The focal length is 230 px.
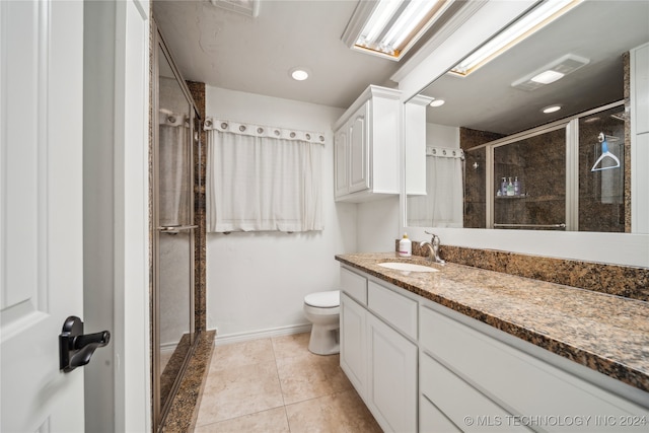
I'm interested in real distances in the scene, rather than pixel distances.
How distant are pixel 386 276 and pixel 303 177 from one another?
4.95 feet

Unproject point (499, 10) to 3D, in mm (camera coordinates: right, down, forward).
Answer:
(865, -1018, 1127)

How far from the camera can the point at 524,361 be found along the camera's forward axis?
0.56 meters

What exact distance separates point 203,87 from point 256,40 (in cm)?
82

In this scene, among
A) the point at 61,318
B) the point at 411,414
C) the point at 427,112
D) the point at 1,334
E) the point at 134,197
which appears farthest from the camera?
the point at 427,112

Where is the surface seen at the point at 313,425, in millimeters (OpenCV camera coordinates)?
(-59, 1164, 1270)

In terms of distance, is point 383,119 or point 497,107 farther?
point 383,119

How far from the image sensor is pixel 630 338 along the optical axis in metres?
0.50

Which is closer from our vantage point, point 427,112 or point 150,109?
point 150,109

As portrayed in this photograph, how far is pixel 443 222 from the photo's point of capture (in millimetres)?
1532

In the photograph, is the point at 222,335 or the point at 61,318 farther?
the point at 222,335

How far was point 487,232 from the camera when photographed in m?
1.23

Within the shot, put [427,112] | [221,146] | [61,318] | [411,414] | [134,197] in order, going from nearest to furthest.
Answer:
[61,318]
[134,197]
[411,414]
[427,112]
[221,146]

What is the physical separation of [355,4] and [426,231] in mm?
1460

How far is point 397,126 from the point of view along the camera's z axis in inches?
72.3

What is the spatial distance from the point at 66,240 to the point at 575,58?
5.57 ft

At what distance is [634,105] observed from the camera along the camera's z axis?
29.5 inches

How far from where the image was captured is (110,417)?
69cm

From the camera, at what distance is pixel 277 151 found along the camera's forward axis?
2244mm

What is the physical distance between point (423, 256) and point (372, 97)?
1256mm

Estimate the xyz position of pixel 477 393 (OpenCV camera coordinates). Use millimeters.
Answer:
(445, 517, 664)

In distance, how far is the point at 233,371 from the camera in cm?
171

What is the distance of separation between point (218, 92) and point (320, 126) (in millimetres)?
1018
